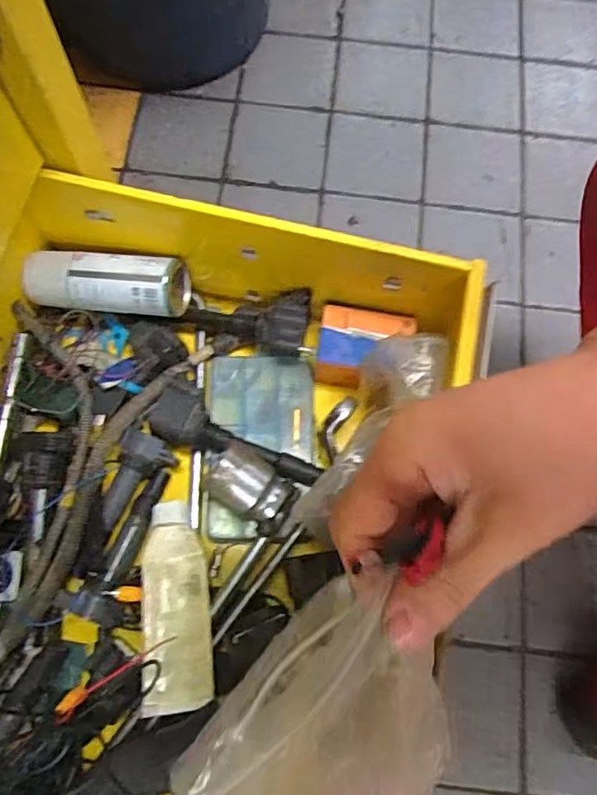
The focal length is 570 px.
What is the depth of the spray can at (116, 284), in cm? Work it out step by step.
Endpoints: (22, 276), (191, 289)
Physical size ≈ 15.7 cm
Size in pixels = √((191 - 22)² + (289 - 276)²) = 169 px
Distance = focal length × physical size / size in pixels = 570 × 15.7 / 169 = 53.0 cm
